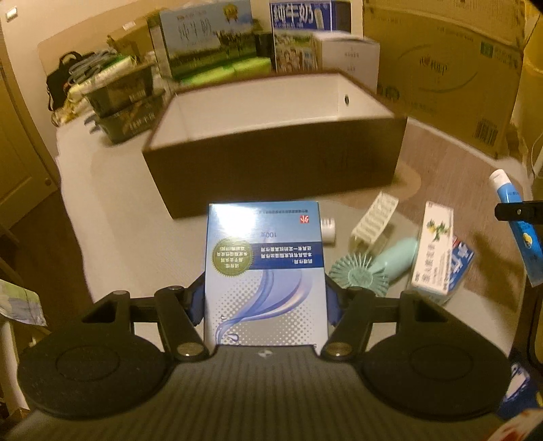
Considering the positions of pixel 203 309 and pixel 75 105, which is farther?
pixel 75 105

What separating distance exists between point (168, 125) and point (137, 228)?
17.6 centimetres

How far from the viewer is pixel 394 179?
375 millimetres

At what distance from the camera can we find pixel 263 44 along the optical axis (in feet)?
2.271

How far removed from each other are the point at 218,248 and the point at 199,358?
0.233 ft

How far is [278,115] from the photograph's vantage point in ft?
1.680

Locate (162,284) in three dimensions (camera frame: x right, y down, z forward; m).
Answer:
(-0.124, 0.084, 0.283)

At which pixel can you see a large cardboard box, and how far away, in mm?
(445, 71), 385 mm

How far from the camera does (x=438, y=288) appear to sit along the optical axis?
0.183 metres

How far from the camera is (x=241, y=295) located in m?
0.115

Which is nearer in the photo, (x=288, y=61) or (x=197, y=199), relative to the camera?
(x=197, y=199)

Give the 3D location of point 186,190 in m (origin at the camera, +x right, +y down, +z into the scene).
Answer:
(-0.102, -0.032, 0.319)

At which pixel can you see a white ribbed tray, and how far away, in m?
[375, 219], 0.269 m

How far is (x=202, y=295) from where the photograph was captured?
0.113 meters

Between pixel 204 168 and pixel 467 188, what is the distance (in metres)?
0.439

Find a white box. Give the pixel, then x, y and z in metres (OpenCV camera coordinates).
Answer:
(350,58), at (0.181, -0.335, 0.443)

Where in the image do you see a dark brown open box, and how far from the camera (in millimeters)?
(275, 159), 304 millimeters

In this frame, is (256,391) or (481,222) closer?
(256,391)

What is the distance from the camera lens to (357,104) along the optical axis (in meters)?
0.419

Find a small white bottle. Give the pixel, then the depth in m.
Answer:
(328,230), 0.286 m

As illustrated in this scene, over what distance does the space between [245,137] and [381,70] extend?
1.581ft

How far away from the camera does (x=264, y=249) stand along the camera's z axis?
124 mm

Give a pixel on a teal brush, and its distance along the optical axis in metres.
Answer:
(377,268), 0.236 metres
